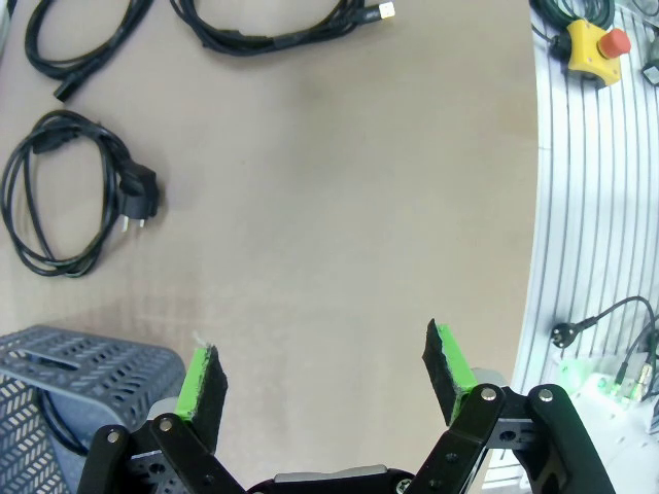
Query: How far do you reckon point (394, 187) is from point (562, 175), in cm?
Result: 30.4 cm
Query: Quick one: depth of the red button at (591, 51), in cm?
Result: 36.0 cm
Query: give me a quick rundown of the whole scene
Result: A black two-finger gripper with green patches on its fingers is over a mostly clear beige work surface. Coiled black cables lie at the left and top, with a grey perforated basket at lower left. On the right is a light grooved surface with a yellow and red emergency stop and more cables.
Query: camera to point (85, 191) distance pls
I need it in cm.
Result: 29.6 cm
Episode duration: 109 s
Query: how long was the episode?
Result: 109 s
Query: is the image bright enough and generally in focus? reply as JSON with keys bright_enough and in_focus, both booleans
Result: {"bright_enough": true, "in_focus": true}
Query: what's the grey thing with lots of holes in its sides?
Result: A plastic basket
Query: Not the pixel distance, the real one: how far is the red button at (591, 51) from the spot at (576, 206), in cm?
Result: 21.9 cm
